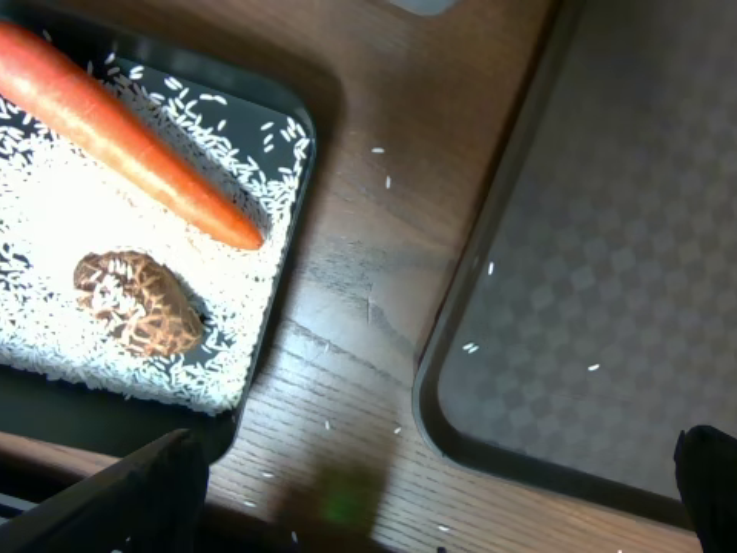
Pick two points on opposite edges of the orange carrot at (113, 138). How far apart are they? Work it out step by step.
Physical size ~ 2.5 cm
Edge pixels: (99, 159), (130, 113)
Apparent size = sqrt((130 - 99)**2 + (159 - 113)**2) = 55 px
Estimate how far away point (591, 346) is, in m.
0.289
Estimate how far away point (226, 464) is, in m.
0.283
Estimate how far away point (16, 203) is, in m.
0.238
